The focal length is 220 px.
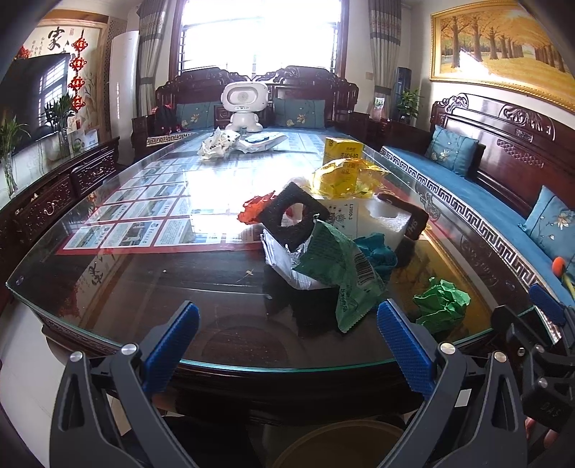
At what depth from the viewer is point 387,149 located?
1.441m

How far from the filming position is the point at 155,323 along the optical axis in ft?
0.559

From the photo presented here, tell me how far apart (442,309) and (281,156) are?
61.7cm

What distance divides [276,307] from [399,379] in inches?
5.27

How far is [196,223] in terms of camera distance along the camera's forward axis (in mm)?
313

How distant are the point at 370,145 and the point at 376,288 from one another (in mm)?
1797

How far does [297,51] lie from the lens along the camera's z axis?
5.847 feet

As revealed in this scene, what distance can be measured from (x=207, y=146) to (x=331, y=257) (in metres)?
0.576

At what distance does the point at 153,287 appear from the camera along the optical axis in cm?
20.5

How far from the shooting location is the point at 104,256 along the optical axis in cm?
23.1

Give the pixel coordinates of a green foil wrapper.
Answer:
[341, 274]

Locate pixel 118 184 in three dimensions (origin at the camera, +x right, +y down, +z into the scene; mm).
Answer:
(-458, -150, 449)

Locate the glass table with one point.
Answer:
[144,288]

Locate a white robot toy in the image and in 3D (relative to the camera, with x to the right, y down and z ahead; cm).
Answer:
[244, 104], at (-23.3, -71.9, 100.2)

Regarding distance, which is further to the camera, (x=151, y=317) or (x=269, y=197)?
(x=269, y=197)

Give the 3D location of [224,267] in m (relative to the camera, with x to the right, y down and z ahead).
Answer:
(-0.072, 0.030, 0.242)

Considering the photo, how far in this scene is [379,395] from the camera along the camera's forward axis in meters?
0.143

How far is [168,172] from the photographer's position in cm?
51.4

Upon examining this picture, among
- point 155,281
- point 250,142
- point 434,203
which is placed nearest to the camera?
point 155,281

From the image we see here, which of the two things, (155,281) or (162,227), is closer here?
(155,281)

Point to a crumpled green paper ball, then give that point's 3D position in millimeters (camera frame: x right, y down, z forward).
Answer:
[440,304], at (147, 62, 171)
